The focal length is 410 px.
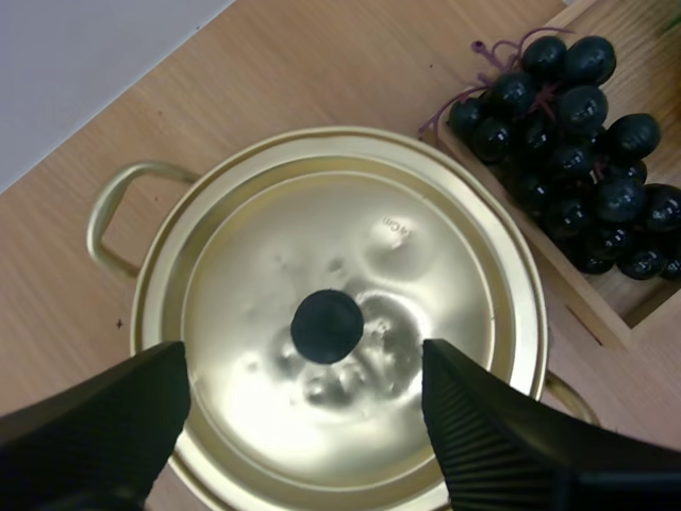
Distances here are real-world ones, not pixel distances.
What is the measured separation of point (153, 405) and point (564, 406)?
214 millimetres

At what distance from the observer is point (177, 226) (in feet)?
0.579

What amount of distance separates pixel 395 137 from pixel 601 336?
159 mm

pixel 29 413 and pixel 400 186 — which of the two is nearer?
pixel 29 413

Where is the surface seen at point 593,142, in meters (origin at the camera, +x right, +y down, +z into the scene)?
(0.112, -0.050, 0.186)

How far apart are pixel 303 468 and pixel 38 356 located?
0.636 ft

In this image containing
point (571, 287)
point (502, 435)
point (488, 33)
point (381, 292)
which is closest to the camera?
point (502, 435)

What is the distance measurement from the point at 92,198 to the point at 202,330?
0.145 metres

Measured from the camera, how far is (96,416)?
0.078 metres

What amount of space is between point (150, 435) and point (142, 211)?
0.625 ft

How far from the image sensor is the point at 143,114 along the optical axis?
26.2 centimetres

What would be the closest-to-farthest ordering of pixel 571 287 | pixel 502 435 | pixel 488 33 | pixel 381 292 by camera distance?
pixel 502 435 < pixel 381 292 < pixel 571 287 < pixel 488 33

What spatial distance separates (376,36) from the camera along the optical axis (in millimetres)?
257

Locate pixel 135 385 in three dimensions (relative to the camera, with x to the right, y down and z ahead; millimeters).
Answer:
(-48, 30, 93)

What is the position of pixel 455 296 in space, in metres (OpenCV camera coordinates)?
(0.044, 0.018, 0.169)

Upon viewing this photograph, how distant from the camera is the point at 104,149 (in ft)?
0.857

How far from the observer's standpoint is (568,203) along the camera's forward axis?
190 mm

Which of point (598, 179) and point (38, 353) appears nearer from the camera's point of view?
point (598, 179)

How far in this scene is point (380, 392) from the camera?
0.164m

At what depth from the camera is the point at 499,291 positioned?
0.167 meters

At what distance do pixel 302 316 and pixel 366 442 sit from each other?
0.186ft

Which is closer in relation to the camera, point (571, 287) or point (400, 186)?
point (400, 186)

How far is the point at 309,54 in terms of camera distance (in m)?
0.259
